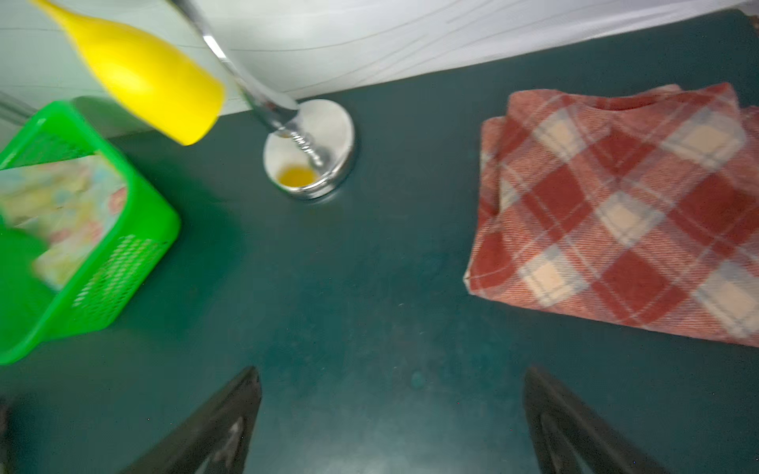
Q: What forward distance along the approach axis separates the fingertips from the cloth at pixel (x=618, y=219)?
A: 17.2 cm
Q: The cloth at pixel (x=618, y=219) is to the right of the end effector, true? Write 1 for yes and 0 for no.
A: 1
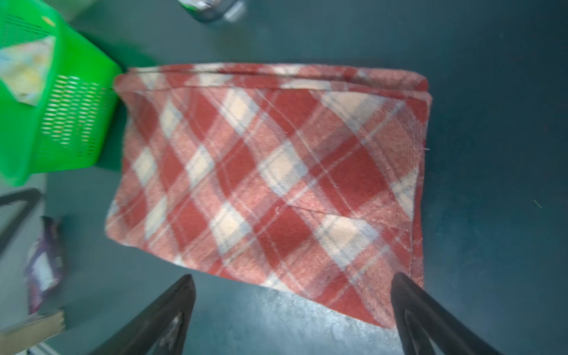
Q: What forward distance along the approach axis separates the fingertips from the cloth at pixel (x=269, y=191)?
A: 11.8 cm
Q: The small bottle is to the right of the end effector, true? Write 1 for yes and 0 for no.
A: 0
